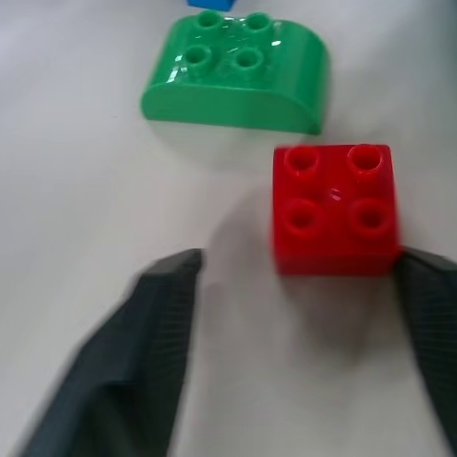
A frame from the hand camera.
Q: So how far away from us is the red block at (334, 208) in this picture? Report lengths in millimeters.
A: 91 millimeters
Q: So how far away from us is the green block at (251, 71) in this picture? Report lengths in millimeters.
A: 111 millimeters
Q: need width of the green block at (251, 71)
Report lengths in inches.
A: 1.3 inches
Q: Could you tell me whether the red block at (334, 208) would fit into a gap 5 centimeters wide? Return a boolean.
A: True
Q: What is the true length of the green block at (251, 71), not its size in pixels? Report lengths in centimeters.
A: 5.5 centimeters
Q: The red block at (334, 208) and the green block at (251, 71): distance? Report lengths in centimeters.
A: 5.0 centimeters
